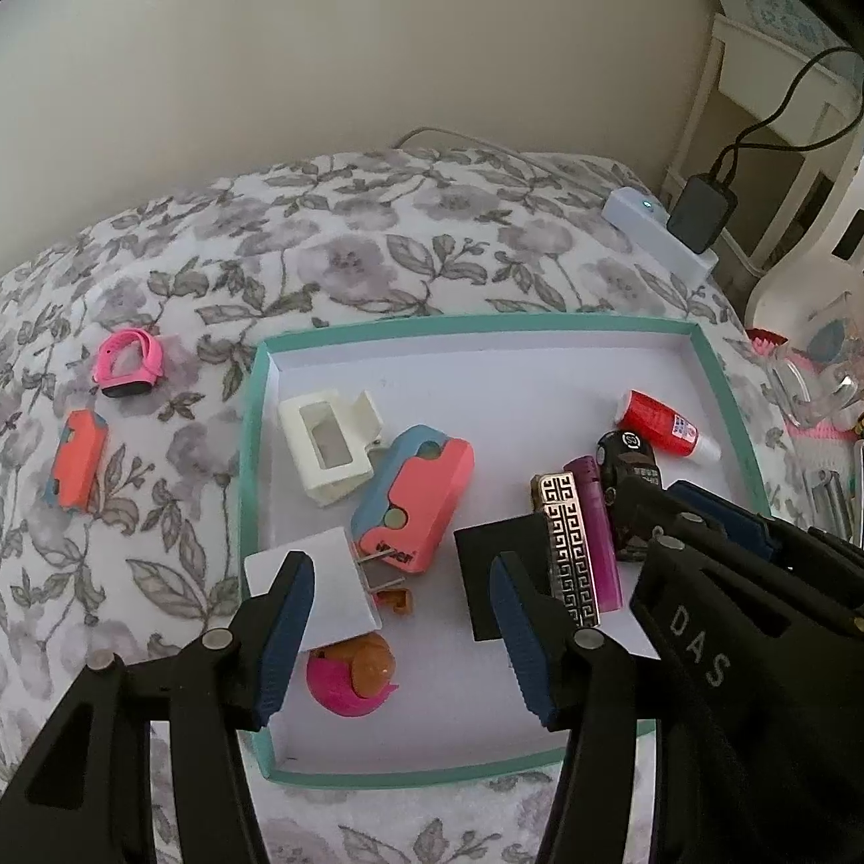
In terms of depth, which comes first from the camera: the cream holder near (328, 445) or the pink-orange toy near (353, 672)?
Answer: pink-orange toy
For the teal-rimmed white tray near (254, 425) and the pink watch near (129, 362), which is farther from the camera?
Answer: pink watch
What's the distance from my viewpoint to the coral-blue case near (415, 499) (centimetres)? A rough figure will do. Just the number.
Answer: 19
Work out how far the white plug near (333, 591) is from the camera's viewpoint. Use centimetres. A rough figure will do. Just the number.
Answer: 14
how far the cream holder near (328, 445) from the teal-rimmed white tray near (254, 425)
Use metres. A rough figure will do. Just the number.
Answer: 0.05
